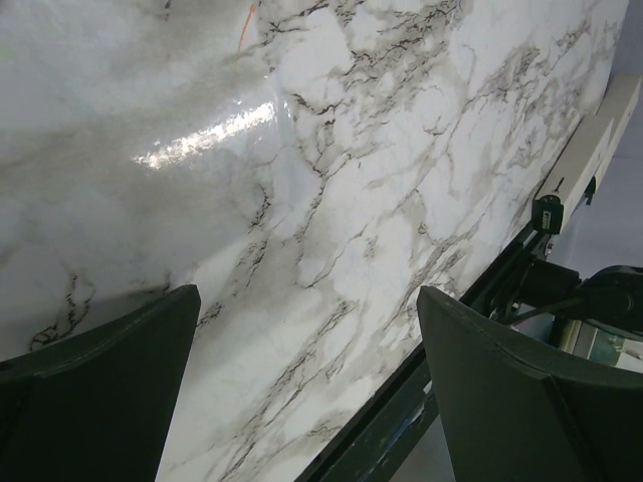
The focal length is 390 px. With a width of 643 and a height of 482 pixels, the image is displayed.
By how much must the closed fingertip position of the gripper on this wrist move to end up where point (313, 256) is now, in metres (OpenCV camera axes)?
(0.001, -0.013, 0.060)

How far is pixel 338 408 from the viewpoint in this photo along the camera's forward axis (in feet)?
0.935

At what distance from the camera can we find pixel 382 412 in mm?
349

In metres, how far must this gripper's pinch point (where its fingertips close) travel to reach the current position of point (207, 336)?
0.056

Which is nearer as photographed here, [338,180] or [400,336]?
[338,180]

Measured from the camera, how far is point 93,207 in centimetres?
12.3

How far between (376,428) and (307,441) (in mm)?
102

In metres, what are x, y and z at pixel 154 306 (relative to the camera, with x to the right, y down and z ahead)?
(-0.052, 0.019, 0.119)

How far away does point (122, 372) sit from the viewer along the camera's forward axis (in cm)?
9.4

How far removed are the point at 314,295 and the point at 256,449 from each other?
98 mm

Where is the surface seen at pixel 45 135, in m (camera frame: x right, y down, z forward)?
(-0.077, -0.031, 0.108)

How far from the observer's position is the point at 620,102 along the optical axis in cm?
55.1

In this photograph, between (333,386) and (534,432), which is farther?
(333,386)

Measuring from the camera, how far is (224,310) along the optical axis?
176 millimetres

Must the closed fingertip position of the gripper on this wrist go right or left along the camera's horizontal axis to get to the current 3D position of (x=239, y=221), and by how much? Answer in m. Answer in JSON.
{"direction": "left", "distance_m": 0.029}

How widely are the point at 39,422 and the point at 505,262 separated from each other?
1.558ft

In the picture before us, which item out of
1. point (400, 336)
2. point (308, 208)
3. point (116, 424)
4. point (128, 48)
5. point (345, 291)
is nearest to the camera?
point (116, 424)

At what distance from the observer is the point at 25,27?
0.098 meters

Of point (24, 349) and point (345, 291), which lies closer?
point (24, 349)

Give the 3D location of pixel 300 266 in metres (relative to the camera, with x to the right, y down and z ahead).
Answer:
(-0.012, 0.011, 0.204)

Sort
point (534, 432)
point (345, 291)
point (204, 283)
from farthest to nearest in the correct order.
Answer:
point (345, 291)
point (204, 283)
point (534, 432)

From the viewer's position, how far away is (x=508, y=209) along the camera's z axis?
41.8cm

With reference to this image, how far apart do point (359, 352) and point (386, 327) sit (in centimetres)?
3.3

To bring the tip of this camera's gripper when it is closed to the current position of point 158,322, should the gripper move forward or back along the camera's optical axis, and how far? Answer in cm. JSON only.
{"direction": "back", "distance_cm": 3.5}

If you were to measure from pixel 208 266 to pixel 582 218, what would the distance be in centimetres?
77.7

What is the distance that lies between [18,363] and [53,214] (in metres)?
0.053

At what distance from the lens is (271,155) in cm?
16.7
